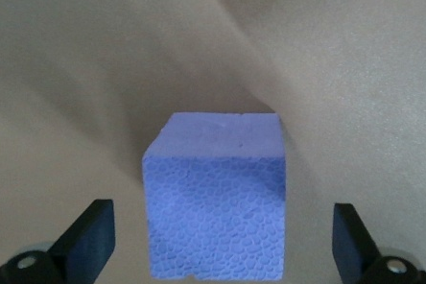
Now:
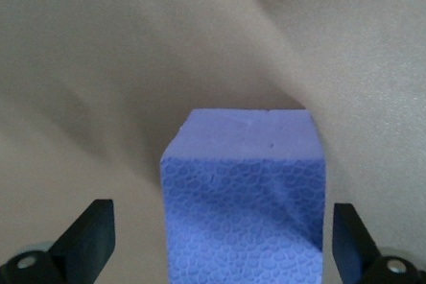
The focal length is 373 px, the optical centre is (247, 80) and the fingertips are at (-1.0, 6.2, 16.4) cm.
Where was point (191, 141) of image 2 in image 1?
[170, 141]
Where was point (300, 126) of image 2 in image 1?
[268, 128]
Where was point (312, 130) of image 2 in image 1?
[278, 132]
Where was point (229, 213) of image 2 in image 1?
[203, 204]
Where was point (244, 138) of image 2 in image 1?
[217, 139]
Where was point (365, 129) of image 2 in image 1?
[328, 130]
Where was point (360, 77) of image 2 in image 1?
[323, 84]
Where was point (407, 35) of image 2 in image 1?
[365, 47]
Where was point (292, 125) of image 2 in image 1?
[260, 127]
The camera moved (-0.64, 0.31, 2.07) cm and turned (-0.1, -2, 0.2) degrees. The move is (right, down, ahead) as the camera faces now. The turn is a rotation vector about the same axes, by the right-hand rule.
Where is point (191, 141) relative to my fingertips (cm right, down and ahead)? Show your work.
Same point in image 1: (170, 141)
Lens distortion: small
Corrected for the turn = (170, 141) rotated by (0.1, 2, -0.2) degrees = (184, 140)
Disparity in x = 184 - 191 = -7 px, too small to triangulate
Depth ~ 14.5 cm
Right of the camera = (x - centre x) * depth / focal length = (191 - 247) * 14.5 / 373 = -2.2 cm
Down from the camera = (y - centre y) * depth / focal length = (141 - 80) * 14.5 / 373 = 2.4 cm
Offset = (right, down, depth) - fingertips = (-2.2, 2.4, 14.5) - (-1.0, 6.2, 16.4) = (-1.2, -3.8, -1.9) cm
Would the fingertips close on that exact spot? no
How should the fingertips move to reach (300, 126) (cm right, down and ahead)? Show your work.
Same point in image 1: (268, 128)
Lens distortion: small
Corrected for the turn = (268, 128) rotated by (0.1, 2, -0.2) degrees = (281, 127)
Disparity in x = 281 - 300 = -19 px
Pixels from centre = 281 - 247 = 34 px
Depth = (focal length * move right - pixels from centre * move ahead) / disparity = (373 * (-0.64) - 34 * 2.07) / (-19) = (-238.72 - 70.38) / (-19) = -309.1 / (-19) = 16.3 cm
Right of the camera = (x - centre x) * depth / focal length = (300 - 247) * 16.3 / 373 = 2.3 cm
Down from the camera = (y - centre y) * depth / focal length = (126 - 80) * 16.3 / 373 = 2.0 cm
Offset = (right, down, depth) - fingertips = (2.3, 2.0, 16.3) - (-1.0, 6.2, 16.4) = (3.3, -4.2, -0.1) cm
Would the fingertips close on that exact spot? no
